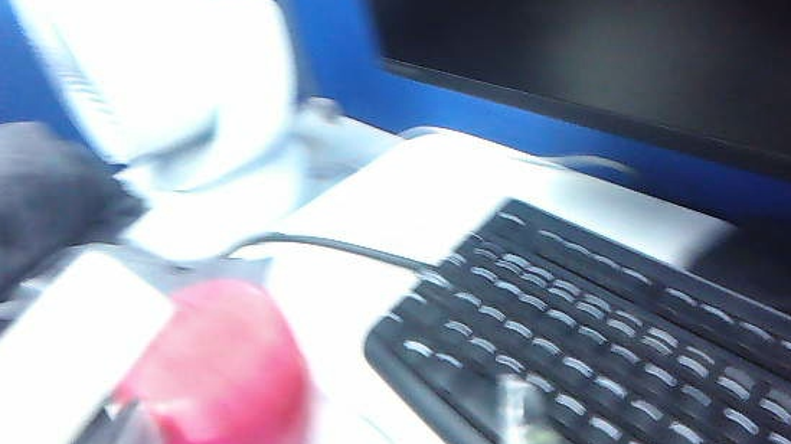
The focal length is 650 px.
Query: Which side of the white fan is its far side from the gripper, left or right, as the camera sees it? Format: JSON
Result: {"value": "left"}
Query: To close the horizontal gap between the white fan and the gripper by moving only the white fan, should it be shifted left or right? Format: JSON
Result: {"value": "right"}
